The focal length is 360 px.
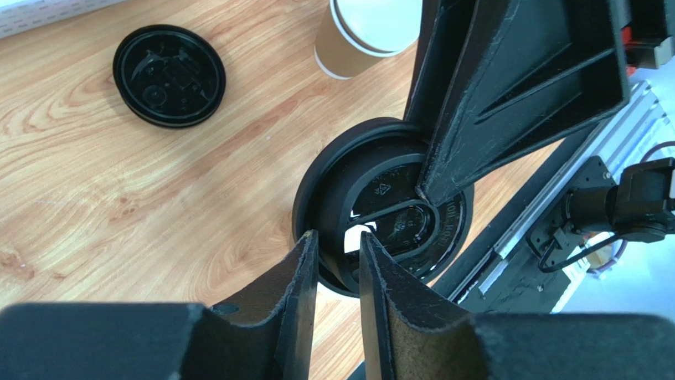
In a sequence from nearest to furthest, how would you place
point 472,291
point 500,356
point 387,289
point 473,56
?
point 500,356 → point 387,289 → point 473,56 → point 472,291

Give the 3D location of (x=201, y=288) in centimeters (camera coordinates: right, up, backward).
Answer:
(-12.8, -9.3, -33.8)

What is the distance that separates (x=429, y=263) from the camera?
173mm

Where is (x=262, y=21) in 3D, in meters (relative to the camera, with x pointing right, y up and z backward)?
(-0.081, 0.180, -0.387)

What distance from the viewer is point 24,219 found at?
29.6 centimetres

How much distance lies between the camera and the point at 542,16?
4.77 inches

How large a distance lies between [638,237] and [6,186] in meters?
0.64

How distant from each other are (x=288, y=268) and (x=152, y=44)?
0.30 m

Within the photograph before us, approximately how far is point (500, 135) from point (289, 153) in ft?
0.88

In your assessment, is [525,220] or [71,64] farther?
[525,220]

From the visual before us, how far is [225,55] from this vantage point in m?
0.37

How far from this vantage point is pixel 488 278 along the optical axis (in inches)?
17.92

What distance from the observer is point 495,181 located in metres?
0.48

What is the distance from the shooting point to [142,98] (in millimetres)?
315

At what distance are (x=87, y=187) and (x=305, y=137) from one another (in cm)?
20.7

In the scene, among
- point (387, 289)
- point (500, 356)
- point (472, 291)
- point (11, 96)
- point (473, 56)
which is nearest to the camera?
point (500, 356)

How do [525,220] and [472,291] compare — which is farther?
[525,220]

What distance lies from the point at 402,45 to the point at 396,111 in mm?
119

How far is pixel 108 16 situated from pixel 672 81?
2.724 feet

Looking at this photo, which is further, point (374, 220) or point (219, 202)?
point (219, 202)

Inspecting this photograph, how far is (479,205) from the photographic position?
466 mm

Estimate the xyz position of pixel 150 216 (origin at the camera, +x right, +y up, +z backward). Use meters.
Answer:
(-0.171, -0.025, -0.329)

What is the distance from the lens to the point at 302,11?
406 millimetres
